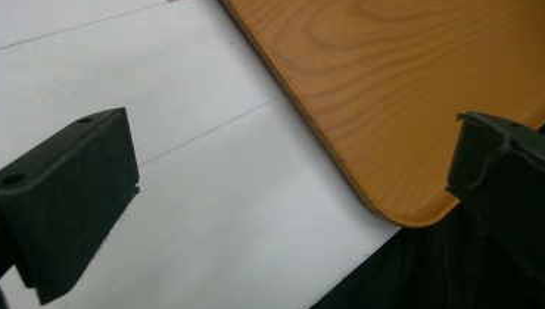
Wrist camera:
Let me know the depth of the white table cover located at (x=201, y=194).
It's roughly 16.7 centimetres from the lens.
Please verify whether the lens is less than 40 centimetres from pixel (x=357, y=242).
Yes.
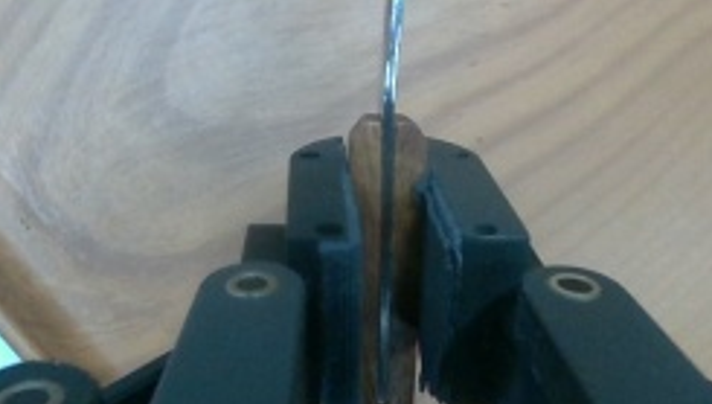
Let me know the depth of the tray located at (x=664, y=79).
It's roughly 15.1 centimetres from the lens.
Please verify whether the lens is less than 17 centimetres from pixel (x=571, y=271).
Yes.
